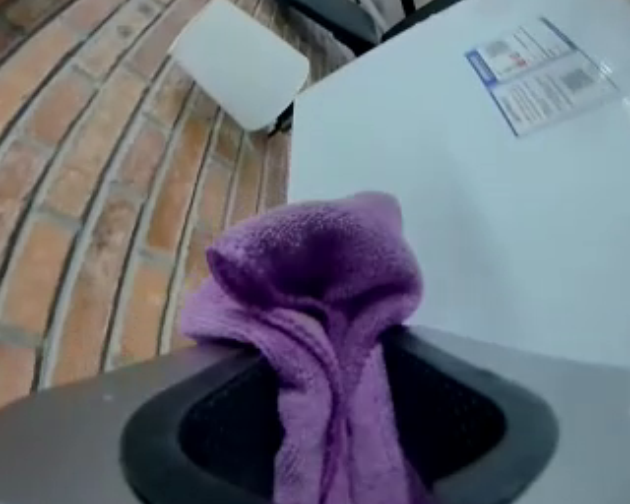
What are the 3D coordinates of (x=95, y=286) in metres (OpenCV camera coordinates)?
(-0.225, 0.045, 0.277)

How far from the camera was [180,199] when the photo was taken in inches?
15.01

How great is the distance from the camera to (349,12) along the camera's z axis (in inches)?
33.22

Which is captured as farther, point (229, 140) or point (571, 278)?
point (229, 140)

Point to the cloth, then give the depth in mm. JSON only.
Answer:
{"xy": [333, 398], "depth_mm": 97}

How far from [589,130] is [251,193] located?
1.511ft

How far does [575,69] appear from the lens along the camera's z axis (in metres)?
0.118

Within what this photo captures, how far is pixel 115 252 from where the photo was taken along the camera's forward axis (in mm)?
300

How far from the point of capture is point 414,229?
167 mm

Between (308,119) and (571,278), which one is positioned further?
(308,119)

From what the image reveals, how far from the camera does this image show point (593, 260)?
104mm

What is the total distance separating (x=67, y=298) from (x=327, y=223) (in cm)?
29.6

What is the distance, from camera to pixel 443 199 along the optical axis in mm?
159

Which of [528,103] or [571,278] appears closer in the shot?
[571,278]

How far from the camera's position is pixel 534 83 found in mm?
134

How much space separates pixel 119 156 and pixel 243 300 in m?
0.337

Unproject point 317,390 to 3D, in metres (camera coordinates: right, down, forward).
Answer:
(0.001, 0.045, 0.095)

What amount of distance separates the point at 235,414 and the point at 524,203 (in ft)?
0.495
